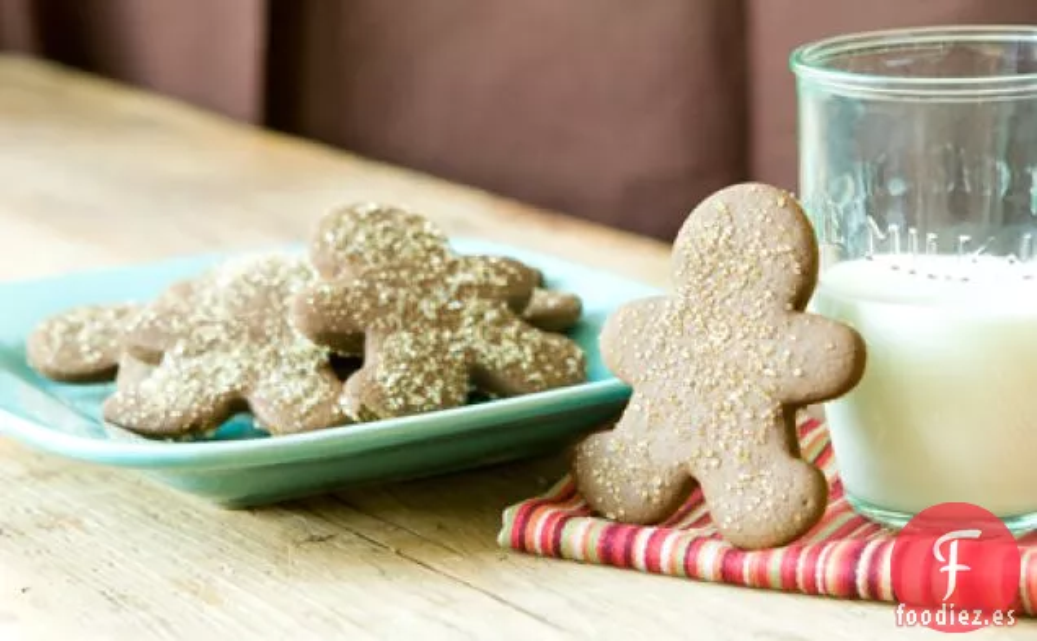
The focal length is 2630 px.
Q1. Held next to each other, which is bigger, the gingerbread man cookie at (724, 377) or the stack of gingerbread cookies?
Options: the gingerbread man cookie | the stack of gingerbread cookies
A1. the stack of gingerbread cookies

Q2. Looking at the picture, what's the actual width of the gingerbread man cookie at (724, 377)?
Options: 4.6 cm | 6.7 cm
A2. 6.7 cm

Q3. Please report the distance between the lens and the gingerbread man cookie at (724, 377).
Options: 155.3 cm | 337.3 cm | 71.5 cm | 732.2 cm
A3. 71.5 cm

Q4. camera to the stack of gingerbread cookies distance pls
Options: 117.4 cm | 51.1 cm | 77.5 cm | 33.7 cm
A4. 77.5 cm

